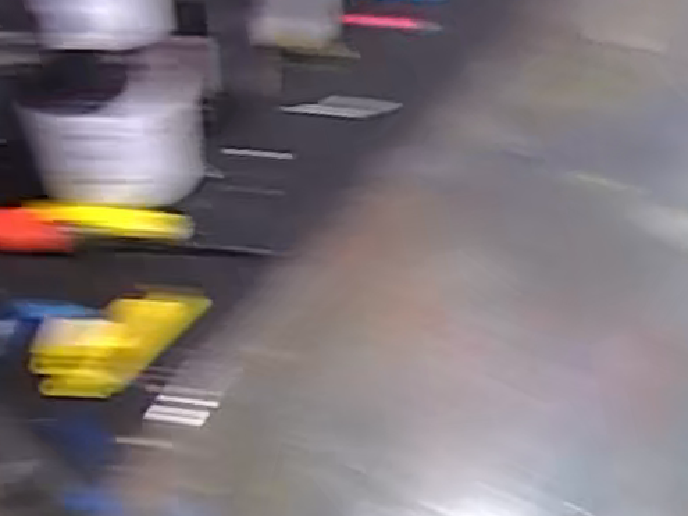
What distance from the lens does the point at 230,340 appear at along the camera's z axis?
869mm

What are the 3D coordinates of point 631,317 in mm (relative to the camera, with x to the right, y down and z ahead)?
(249, 52, 900)

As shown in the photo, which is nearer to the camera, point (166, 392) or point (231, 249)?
point (166, 392)

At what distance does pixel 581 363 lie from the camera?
0.866 metres

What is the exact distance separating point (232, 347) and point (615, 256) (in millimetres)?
355

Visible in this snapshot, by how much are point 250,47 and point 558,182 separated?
12.98 inches

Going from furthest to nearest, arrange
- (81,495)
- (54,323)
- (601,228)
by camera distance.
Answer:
(601,228)
(54,323)
(81,495)

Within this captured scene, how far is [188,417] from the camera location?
810mm

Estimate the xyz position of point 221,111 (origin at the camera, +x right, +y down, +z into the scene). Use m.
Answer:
(-0.119, -0.141, 1.012)

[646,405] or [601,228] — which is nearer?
[646,405]

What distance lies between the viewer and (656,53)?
3.683 feet

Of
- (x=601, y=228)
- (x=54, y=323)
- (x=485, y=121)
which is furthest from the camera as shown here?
(x=485, y=121)

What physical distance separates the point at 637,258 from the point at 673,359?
0.110 metres

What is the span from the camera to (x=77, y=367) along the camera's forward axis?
0.832 metres

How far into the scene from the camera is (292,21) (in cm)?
104.5

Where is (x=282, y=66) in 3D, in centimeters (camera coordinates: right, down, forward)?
(-6.3, -19.4, 106.8)

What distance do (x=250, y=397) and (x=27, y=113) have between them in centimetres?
30.0

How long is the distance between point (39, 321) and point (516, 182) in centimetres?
45.3

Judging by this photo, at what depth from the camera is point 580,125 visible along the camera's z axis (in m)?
1.052

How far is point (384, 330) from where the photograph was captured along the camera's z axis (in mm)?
878

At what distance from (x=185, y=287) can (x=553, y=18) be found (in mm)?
527

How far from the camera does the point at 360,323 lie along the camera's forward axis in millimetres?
881

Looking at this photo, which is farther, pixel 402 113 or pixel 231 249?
pixel 402 113
